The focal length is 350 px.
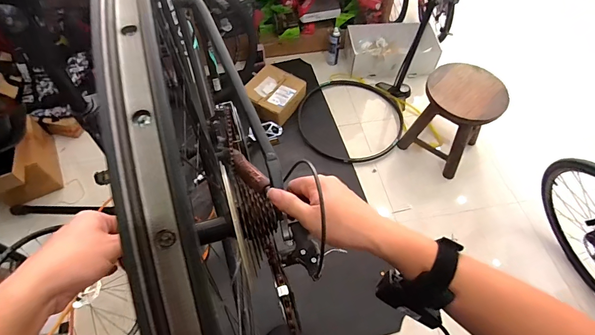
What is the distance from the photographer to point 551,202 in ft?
5.011

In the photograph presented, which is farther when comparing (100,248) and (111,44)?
(100,248)

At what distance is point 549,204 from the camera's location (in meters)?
1.556

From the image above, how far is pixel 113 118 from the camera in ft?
0.468

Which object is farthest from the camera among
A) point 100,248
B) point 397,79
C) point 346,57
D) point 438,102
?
point 346,57

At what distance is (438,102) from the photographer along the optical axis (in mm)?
1526

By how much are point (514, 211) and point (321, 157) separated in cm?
92.7

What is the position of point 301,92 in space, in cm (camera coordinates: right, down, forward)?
(2.3, -41.6, 192.6)

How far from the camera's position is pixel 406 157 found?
1.825m

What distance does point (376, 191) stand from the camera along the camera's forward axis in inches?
68.61

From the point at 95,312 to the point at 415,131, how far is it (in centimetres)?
162.0

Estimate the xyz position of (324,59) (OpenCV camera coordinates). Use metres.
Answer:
(0.172, -0.686, 2.196)

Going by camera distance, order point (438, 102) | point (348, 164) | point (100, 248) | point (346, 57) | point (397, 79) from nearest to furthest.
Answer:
point (100, 248), point (438, 102), point (348, 164), point (397, 79), point (346, 57)

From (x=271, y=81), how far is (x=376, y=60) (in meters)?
0.673

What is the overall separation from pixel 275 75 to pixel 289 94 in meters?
0.176

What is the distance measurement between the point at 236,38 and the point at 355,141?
0.927 metres

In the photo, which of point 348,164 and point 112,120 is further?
point 348,164

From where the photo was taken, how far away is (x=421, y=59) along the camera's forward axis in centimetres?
214.9

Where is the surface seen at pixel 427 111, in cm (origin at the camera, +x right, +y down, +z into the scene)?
(63.3, -27.4, 170.3)

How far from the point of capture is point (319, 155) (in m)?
1.733

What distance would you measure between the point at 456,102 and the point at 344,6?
1167 mm

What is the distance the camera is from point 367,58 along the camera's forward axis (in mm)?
2092

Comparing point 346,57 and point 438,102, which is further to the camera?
point 346,57
